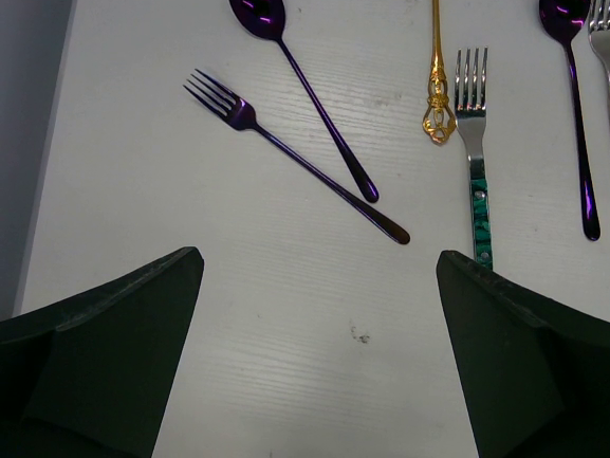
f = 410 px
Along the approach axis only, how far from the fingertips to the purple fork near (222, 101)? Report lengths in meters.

0.198 meters

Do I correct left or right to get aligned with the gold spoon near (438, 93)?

Right

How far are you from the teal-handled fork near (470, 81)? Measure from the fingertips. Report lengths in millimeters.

240 millimeters

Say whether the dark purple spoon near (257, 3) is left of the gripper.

Yes

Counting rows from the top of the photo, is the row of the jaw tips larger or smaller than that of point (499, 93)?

Larger

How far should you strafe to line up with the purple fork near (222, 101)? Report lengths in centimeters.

Left: 8.6 centimeters

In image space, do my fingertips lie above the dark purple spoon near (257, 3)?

No

